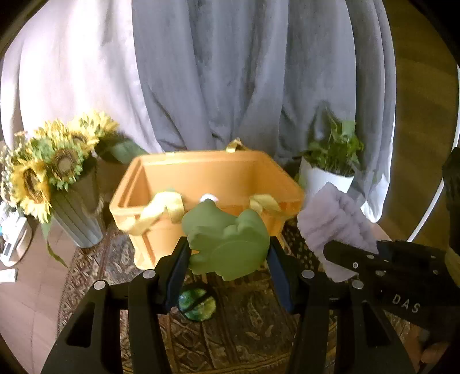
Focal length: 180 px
Operator: Say which is nearer to the lens: the soft green frog toy located at (227, 245) or the spot at (163, 329).
Robot: The soft green frog toy located at (227, 245).
Operator: From where this photo was taken, how far away is the open orange box located at (161, 184) in cm? Round it.
Robot: 38 centimeters.
Operator: How far does the camera sit from the green ball located at (198, 308) in cm? Round it.
Robot: 19 centimeters.
Operator: If I drew a straight line from the green ball located at (198, 308) to the soft green frog toy located at (227, 245), how long would it be in cm? Round it.
Robot: 16 centimeters.
Operator: What's the straight distance from the open orange box located at (161, 184) over to the spot at (252, 315) in cm? Round it.
Robot: 32 centimeters.
Operator: depth of the spot at (252, 315)
(in cm) Round it.
Robot: 23 centimeters.
Operator: How much depth separates the spot at (274, 268) from the spot at (229, 118) in cm? Round it.
Robot: 29 centimeters.
